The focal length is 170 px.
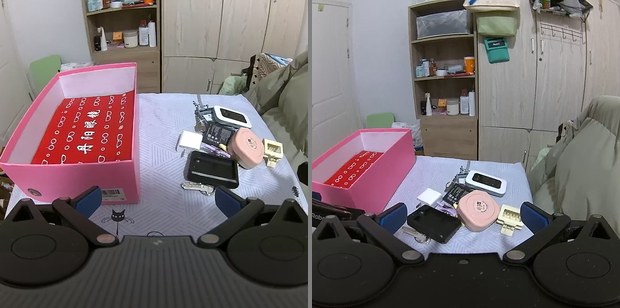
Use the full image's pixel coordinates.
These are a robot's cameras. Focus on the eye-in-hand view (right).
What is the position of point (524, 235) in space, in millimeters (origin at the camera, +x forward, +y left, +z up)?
(286, -108, -147)

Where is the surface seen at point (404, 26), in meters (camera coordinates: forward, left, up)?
(1.231, 0.545, 1.167)

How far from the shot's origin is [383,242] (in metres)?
0.061

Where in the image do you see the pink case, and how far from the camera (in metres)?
[479, 210], 0.306 metres

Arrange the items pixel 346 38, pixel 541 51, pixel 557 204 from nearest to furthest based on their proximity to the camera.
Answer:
pixel 557 204
pixel 541 51
pixel 346 38

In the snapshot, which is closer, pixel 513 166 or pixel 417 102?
pixel 513 166

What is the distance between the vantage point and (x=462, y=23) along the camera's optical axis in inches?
37.21

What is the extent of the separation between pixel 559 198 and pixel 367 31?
2026 millimetres

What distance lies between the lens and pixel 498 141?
1.273m

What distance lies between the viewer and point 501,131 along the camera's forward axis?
123.5 cm

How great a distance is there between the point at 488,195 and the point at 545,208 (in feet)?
0.456

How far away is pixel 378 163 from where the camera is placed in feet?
1.067

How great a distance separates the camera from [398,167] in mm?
412

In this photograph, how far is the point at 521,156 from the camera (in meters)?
1.296

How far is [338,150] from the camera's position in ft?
1.361

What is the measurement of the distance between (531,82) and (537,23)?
0.418 meters

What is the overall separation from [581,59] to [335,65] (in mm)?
2063
